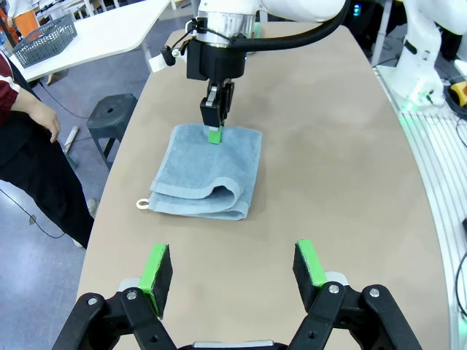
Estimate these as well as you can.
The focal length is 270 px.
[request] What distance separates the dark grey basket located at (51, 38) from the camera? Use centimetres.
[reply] The dark grey basket located at (51, 38) has a depth from the camera of 97.0 centimetres.
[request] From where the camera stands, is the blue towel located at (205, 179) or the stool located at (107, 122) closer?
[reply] For the blue towel located at (205, 179) versus the stool located at (107, 122), closer to the camera is the blue towel.
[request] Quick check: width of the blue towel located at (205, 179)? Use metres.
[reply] Edge to edge, the blue towel located at (205, 179) spans 0.169 metres.
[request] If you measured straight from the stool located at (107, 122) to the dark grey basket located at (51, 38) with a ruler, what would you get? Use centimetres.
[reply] The distance separating the stool located at (107, 122) and the dark grey basket located at (51, 38) is roughly 56.7 centimetres.
